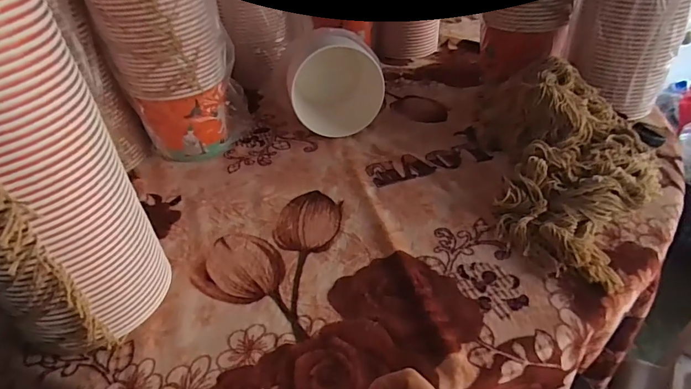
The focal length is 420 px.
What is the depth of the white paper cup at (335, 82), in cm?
79.4
